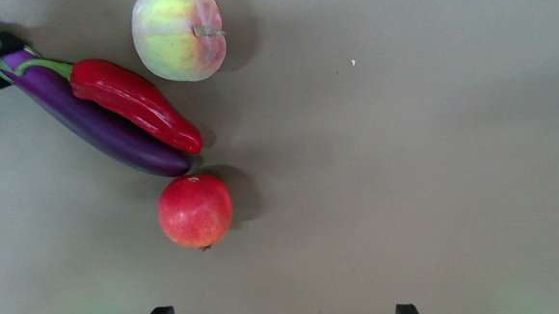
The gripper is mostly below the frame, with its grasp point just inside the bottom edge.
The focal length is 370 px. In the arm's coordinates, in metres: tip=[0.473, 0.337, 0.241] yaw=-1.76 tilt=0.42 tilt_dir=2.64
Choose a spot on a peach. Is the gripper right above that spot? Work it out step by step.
Peach: at (178, 30)
Going straight down, the gripper lands at: (329, 117)
Error right in the picture ≈ -0.110 m
Error up in the picture ≈ 0.092 m
Picture right, in the arm's axes = (cos(yaw), sin(yaw)) = (cos(-1.76), sin(-1.76)) = (-0.188, -0.982)
Picture up, in the arm's axes = (-sin(yaw), cos(yaw)) = (0.982, -0.188)
Move = error right × picture right + error up × picture up = -0.110 × (-0.188, -0.982) + 0.092 × (0.982, -0.188) = (0.111, 0.091) m
New position = tip + move = (0.473, 0.337) + (0.111, 0.091) = (0.584, 0.428) m
Length of the move = √(0.111² + 0.091²) = 0.144 m
Lined up (within 0.02 m)? 0.144 ≥ 0.02, so no
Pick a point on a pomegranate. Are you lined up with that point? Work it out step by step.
Pomegranate: at (196, 210)
Going straight down, the gripper lands at: (329, 117)
Error right in the picture ≈ -0.132 m
Error up in the picture ≈ -0.084 m
Picture right, in the arm's axes = (cos(yaw), sin(yaw)) = (cos(-1.76), sin(-1.76)) = (-0.188, -0.982)
Picture up, in the arm's axes = (-sin(yaw), cos(yaw)) = (0.982, -0.188)
Move = error right × picture right + error up × picture up = -0.132 × (-0.188, -0.982) + (-0.084) × (0.982, -0.188) = (-0.058, 0.145) m
New position = tip + move = (0.473, 0.337) + (-0.058, 0.145) = (0.415, 0.482) m
Length of the move = √((-0.058)² + 0.145²) = 0.156 m
Lined up (within 0.02 m)? 0.156 ≥ 0.02, so no
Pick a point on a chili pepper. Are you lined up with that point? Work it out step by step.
Chili pepper: at (135, 102)
Going straight down, the gripper lands at: (329, 117)
Error right in the picture ≈ -0.181 m
Error up in the picture ≈ 0.022 m
Picture right, in the arm's axes = (cos(yaw), sin(yaw)) = (cos(-1.76), sin(-1.76)) = (-0.188, -0.982)
Picture up, in the arm's axes = (-sin(yaw), cos(yaw)) = (0.982, -0.188)
Move = error right × picture right + error up × picture up = -0.181 × (-0.188, -0.982) + 0.022 × (0.982, -0.188) = (0.056, 0.174) m
New position = tip + move = (0.473, 0.337) + (0.056, 0.174) = (0.529, 0.511) m
Length of the move = √(0.056² + 0.174²) = 0.183 m
Lined up (within 0.02 m)? 0.183 ≥ 0.02, so no
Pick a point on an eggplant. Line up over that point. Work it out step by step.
Eggplant: at (101, 125)
Going straight down, the gripper lands at: (329, 117)
Error right in the picture ≈ -0.211 m
Error up in the picture ≈ 0.004 m
Picture right, in the arm's axes = (cos(yaw), sin(yaw)) = (cos(-1.76), sin(-1.76)) = (-0.188, -0.982)
Picture up, in the arm's axes = (-sin(yaw), cos(yaw)) = (0.982, -0.188)
Move = error right × picture right + error up × picture up = -0.211 × (-0.188, -0.982) + 0.004 × (0.982, -0.188) = (0.044, 0.206) m
New position = tip + move = (0.473, 0.337) + (0.044, 0.206) = (0.517, 0.543) m
Length of the move = √(0.044² + 0.206²) = 0.211 m
Lined up to begin with (within 0.02 m)? 0.211 ≥ 0.02, so no
